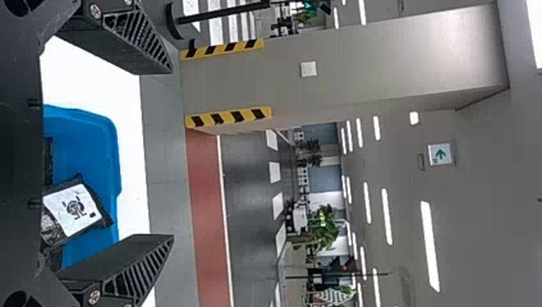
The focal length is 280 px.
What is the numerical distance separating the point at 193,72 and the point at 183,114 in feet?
1.30

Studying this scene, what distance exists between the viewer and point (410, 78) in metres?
2.22

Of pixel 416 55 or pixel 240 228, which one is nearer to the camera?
pixel 416 55

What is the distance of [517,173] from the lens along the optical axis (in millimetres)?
2126

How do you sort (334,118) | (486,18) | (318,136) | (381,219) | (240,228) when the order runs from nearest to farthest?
(486,18)
(334,118)
(240,228)
(381,219)
(318,136)

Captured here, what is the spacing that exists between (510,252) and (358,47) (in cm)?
213.0

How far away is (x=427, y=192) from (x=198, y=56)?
3453 millimetres

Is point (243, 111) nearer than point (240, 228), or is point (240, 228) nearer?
point (243, 111)

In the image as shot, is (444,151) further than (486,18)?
Yes

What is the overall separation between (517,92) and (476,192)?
107.4 cm

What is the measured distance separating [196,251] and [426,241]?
10.691ft

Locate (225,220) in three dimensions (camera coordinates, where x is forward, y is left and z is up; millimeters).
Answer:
(3403, 610, -839)

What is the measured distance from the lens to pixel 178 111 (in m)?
2.41

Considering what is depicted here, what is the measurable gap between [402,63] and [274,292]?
512.0 centimetres

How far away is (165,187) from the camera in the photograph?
6.834ft

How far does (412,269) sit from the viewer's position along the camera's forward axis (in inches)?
190.92

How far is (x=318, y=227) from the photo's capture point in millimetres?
9140

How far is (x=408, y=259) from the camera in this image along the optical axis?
197.81 inches

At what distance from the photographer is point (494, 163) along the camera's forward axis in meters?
2.39

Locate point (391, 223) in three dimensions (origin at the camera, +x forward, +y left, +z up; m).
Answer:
(5.962, -2.510, -1.531)

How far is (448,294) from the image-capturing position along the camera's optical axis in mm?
3539

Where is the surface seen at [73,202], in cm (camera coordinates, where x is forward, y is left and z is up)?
(35.6, 26.1, -6.5)

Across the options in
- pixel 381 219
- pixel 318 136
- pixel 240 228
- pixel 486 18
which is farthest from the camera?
pixel 318 136
